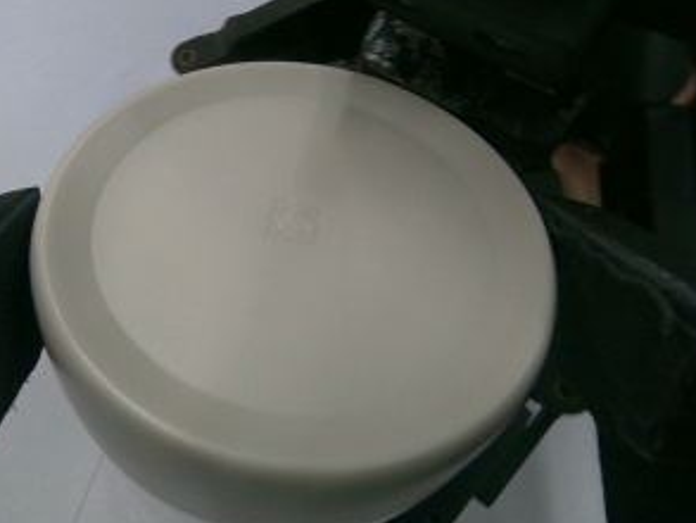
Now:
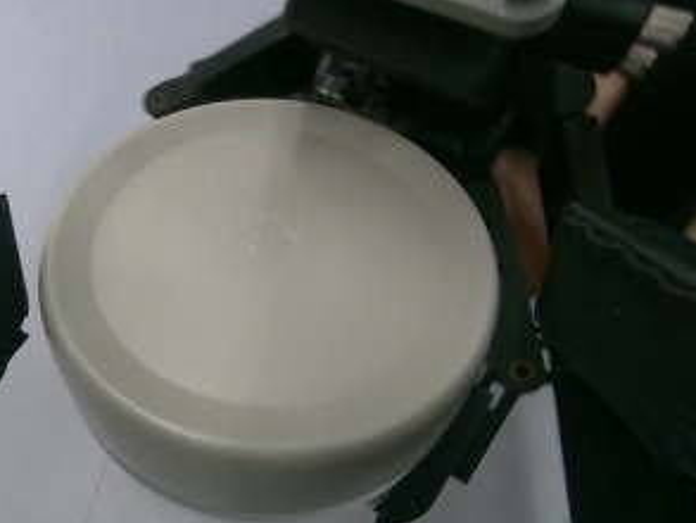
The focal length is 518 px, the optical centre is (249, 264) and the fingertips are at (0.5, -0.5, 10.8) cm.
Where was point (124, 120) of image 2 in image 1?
[146, 80]
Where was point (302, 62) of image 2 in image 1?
[349, 28]
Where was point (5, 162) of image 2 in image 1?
[18, 122]
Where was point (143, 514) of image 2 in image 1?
[135, 507]
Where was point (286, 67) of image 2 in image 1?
[329, 34]
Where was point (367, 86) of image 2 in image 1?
[421, 55]
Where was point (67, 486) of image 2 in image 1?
[63, 468]
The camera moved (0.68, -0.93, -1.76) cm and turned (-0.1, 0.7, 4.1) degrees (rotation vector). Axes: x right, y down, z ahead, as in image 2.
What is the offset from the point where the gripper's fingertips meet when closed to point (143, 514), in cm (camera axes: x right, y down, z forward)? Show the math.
Match in image 1: (135, 507)
Lens distortion: small
With the camera's turn undone = (135, 507) rotated by (0.1, -0.7, -4.1) degrees = (146, 514)
Parallax in x = 146 - 143 = 3 px, too small to triangulate
Depth: about 21.6 cm
Right of the camera = (x - centre x) * depth / focal length = (143 - 249) * 21.6 / 518 = -4.4 cm
Down from the camera = (y - centre y) * depth / focal length = (514 - 264) * 21.6 / 518 = 10.4 cm
Offset = (right, down, depth) - fingertips = (-4.4, 10.4, 21.6) - (0.5, -0.5, 10.8) = (-4.9, 10.9, 10.8) cm
Between the fingers? no
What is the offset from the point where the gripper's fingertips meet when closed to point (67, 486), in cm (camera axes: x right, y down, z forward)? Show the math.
Match in image 1: (63, 468)
Lens distortion: small
With the camera's turn undone = (63, 468) rotated by (0.1, -0.7, -4.1) degrees = (71, 481)
Parallax in y = 481 - 486 = -5 px, too small to triangulate
Depth: about 22.1 cm
Right of the camera = (x - centre x) * depth / focal length = (67 - 249) * 22.1 / 518 = -7.8 cm
Down from the camera = (y - centre y) * depth / focal length = (486 - 264) * 22.1 / 518 = 9.5 cm
Offset = (right, down, depth) - fingertips = (-7.8, 9.5, 22.1) - (0.5, -0.5, 10.8) = (-8.3, 10.0, 11.3) cm
Between the fingers? no
